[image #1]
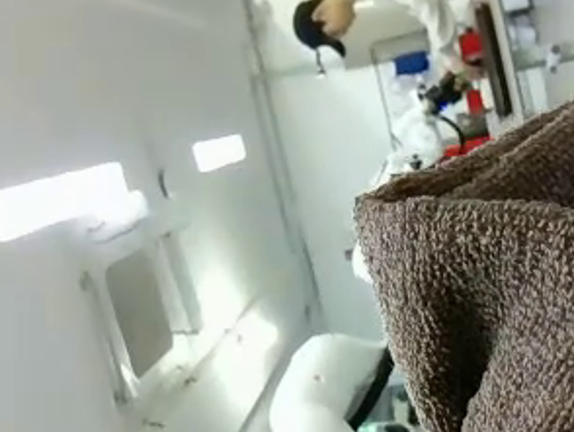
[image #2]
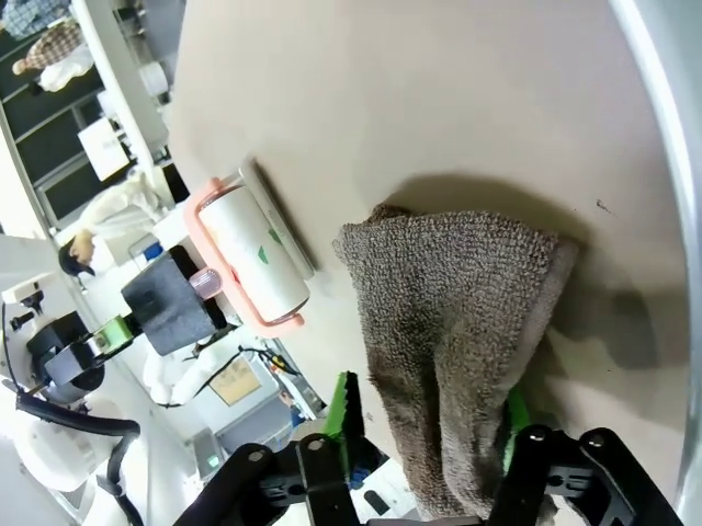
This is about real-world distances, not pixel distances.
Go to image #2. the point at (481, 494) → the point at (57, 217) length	6.6 m
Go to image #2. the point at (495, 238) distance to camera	0.1 m
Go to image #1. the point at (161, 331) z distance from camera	3.4 m
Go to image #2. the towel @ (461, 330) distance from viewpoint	0.1 m
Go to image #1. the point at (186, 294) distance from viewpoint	3.7 m
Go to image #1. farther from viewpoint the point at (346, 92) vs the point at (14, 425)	the point at (346, 92)
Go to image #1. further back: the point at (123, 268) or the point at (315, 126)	the point at (315, 126)
